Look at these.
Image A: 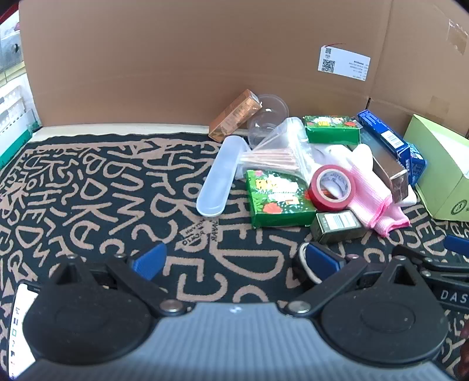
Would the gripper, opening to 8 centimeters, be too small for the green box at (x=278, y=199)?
no
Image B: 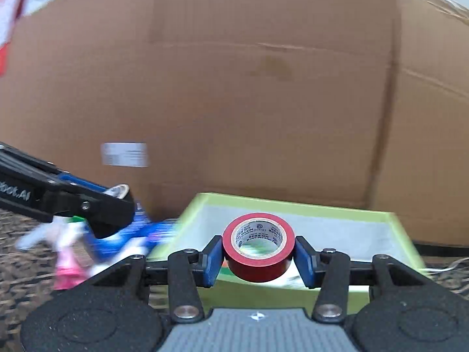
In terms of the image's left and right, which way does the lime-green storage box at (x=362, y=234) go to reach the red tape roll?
left
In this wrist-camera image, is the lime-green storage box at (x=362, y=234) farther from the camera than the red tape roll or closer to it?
farther
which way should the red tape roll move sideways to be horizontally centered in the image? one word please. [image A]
left
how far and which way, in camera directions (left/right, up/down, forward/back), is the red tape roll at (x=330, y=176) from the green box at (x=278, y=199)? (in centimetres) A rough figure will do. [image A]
6 to the right / 2 up / 0 forward
